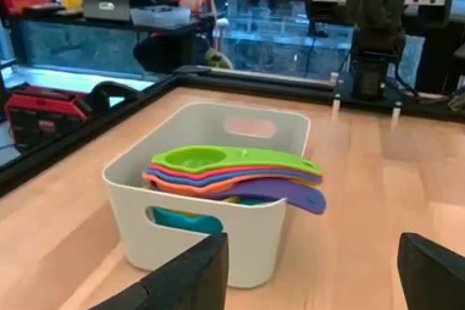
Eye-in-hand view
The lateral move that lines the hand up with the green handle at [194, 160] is 74 mm to the left.
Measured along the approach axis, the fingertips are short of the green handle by 196 mm.
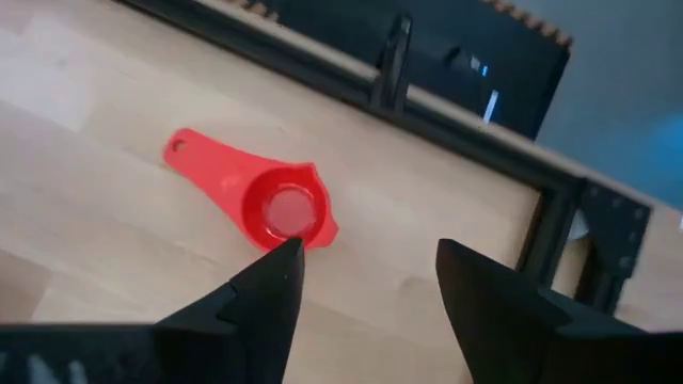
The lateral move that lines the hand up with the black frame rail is 185 mm to the right.
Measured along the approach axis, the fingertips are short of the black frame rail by 126 mm.
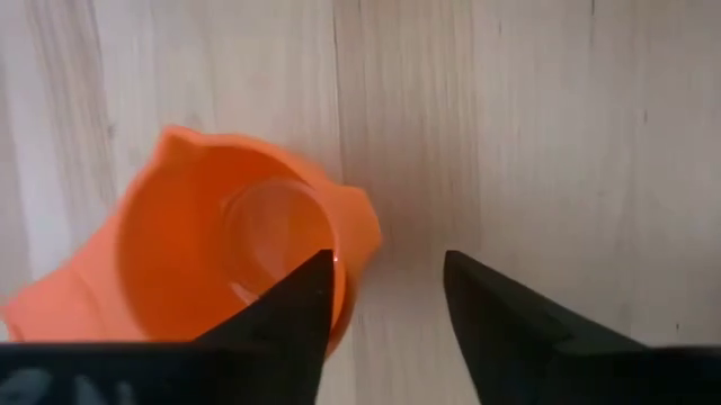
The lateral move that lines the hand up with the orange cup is 57 mm to the left.
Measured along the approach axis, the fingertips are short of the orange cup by 28 mm.
